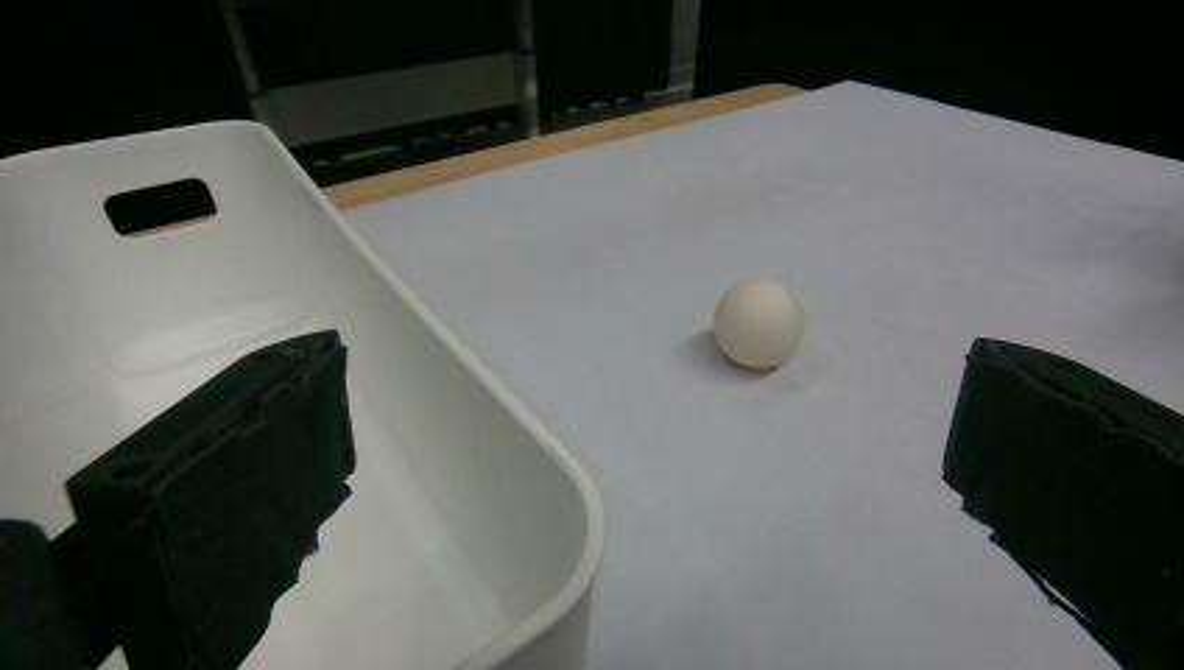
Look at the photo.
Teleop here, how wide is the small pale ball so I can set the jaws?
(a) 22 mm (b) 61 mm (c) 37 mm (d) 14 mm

(c)

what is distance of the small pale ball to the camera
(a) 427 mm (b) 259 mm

(b)

